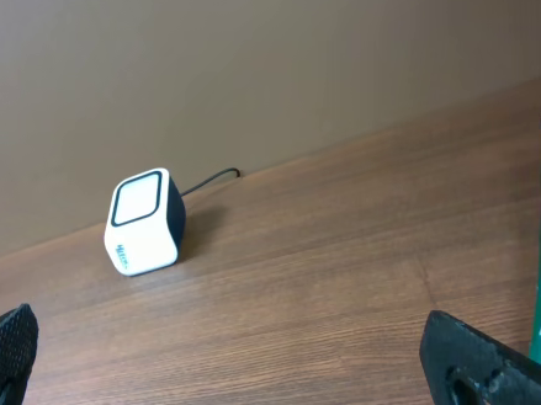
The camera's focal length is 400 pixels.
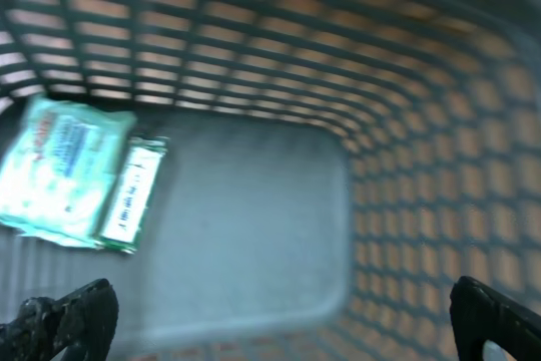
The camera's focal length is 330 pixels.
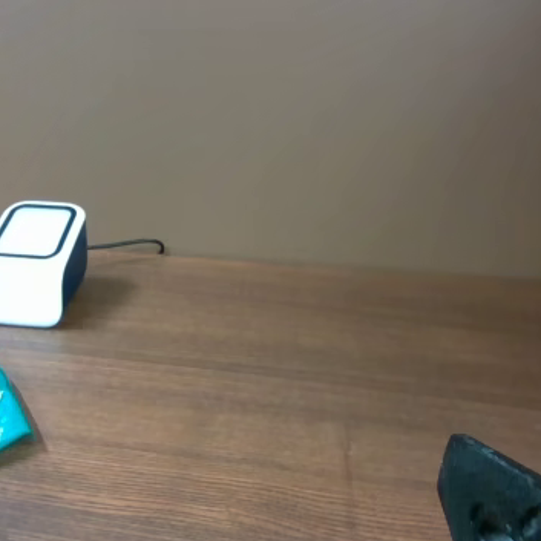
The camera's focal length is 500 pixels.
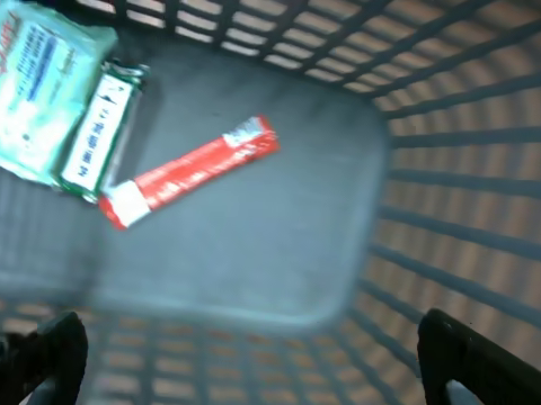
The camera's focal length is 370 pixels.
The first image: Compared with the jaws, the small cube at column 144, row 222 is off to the left.
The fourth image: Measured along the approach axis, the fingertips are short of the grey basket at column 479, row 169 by 15.6 cm.
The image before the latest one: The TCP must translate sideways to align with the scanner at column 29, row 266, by 16.1 cm left.
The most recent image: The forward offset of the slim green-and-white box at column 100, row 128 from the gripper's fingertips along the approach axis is 19.2 cm.
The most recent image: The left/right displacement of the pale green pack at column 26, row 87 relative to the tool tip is 16.2 cm left.
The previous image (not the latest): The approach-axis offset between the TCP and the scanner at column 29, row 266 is 35.0 cm.
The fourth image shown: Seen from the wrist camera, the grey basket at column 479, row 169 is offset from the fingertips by 15.0 cm right.
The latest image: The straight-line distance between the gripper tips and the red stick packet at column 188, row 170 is 22.5 cm.
